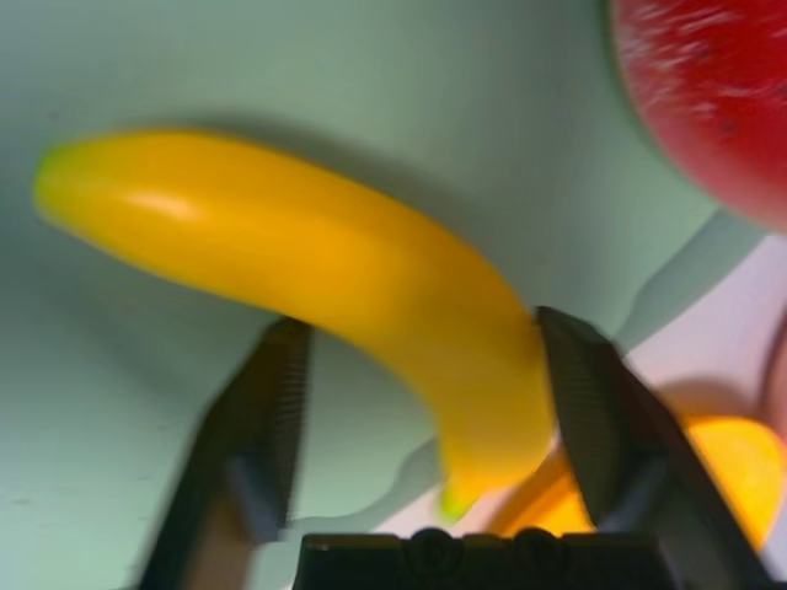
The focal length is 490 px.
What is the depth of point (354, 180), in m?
0.120
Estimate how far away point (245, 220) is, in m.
0.102
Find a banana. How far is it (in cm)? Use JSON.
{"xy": [332, 269], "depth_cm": 10.0}
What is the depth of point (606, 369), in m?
0.094
